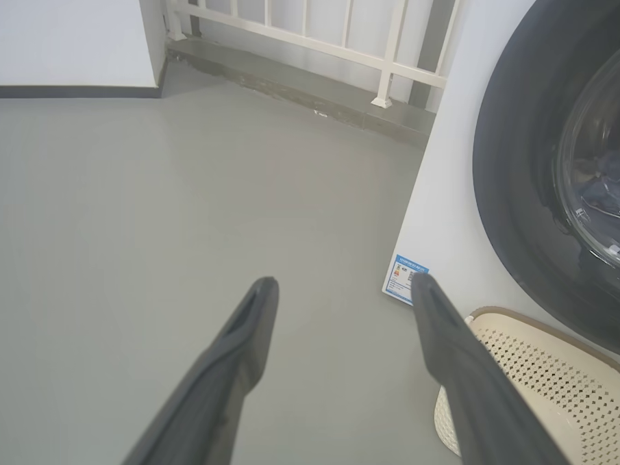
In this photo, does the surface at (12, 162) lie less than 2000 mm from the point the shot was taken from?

yep

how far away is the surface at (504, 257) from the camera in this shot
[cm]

44.6 cm

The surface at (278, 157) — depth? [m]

1.048 m

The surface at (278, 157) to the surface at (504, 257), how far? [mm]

756 mm

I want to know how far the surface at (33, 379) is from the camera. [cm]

51.3 cm

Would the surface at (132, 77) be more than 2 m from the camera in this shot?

nope

